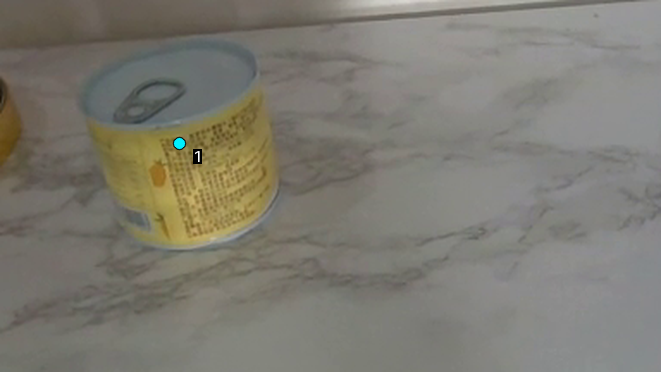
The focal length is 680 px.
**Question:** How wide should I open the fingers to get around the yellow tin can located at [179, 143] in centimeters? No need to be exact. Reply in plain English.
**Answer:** That'd be about 7 centimetres.

